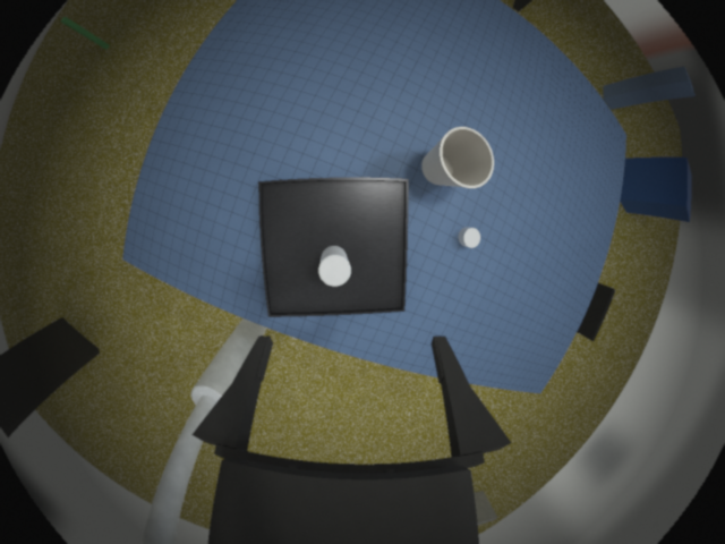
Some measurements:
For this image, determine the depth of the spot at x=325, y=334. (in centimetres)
42.3 centimetres from the camera.
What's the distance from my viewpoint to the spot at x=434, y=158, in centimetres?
Somewhere near 30.3 centimetres.
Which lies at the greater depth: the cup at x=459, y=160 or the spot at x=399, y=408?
The spot at x=399, y=408 lies farther out.
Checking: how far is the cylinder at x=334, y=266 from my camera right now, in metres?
0.304 metres, roughly.
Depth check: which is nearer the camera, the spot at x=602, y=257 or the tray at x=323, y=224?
Pretty sure it's the tray at x=323, y=224.
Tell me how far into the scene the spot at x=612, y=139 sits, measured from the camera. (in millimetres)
Its depth is about 406 millimetres.
